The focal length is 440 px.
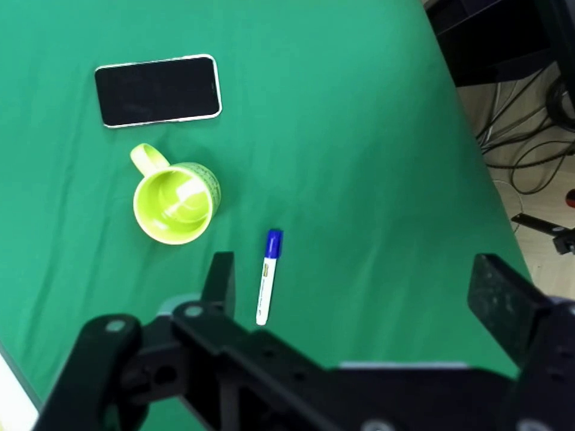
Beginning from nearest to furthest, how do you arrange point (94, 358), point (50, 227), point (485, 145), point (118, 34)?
point (94, 358) → point (118, 34) → point (50, 227) → point (485, 145)

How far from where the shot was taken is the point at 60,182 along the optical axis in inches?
22.10

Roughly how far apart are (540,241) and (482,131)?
1.319 ft

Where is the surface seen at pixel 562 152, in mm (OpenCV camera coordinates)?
(819, -187, 1340)

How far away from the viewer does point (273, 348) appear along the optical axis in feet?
0.304

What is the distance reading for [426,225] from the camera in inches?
22.97

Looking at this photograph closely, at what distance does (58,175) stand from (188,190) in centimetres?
17.0

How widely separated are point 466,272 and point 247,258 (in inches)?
11.56

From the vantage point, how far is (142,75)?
1.756 ft

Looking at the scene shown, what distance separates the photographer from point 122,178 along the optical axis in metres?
0.562

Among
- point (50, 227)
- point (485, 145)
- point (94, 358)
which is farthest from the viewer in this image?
point (485, 145)

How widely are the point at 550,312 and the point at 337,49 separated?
0.477 meters

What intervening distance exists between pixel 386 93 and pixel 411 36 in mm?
72

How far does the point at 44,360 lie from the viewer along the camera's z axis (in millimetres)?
608

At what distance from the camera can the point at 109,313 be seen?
597mm

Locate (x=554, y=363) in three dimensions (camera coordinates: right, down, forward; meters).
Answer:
(0.054, 0.030, 0.091)

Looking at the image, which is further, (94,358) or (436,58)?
(436,58)

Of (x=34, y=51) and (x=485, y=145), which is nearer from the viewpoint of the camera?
(x=34, y=51)

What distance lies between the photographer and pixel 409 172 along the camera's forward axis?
1.868ft

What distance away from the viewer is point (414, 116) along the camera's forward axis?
0.557m

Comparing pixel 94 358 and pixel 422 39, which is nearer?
pixel 94 358

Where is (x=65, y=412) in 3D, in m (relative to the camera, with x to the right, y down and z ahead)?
(-0.041, 0.036, 0.080)

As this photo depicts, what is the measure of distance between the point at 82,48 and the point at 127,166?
0.151 metres
